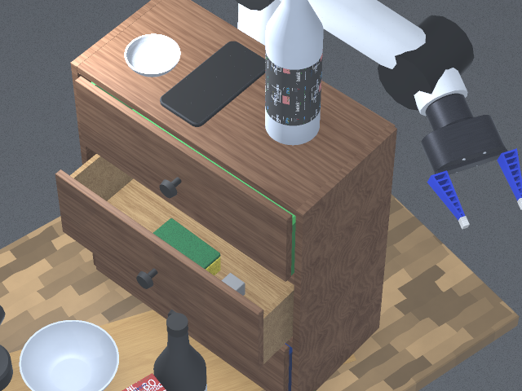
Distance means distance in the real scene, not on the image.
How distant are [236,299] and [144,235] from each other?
17.5cm

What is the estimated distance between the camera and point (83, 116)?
102.90 inches

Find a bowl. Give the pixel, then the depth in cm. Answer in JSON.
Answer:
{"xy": [152, 54], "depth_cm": 257.0}

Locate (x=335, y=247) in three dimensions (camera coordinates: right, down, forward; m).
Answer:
(0.106, 0.073, 2.533)

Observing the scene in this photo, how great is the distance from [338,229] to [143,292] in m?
0.46

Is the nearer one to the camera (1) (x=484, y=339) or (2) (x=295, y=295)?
(2) (x=295, y=295)

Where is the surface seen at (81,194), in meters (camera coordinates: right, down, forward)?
(-0.264, -0.002, 2.634)

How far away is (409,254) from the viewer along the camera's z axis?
294.4cm

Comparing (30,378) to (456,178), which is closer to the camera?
(30,378)

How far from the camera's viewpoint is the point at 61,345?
2810 mm

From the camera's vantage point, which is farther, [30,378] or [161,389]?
[30,378]

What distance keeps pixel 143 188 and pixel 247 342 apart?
374 millimetres

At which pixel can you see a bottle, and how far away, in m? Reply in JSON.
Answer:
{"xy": [180, 359], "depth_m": 2.527}

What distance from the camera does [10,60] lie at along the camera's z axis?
13.387 ft

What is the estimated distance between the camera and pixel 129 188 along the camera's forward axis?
2.81 metres

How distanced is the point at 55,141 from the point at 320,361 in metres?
1.37

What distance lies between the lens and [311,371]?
106.92 inches

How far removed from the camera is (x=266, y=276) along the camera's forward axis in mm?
2702

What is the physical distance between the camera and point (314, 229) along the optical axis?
8.005ft
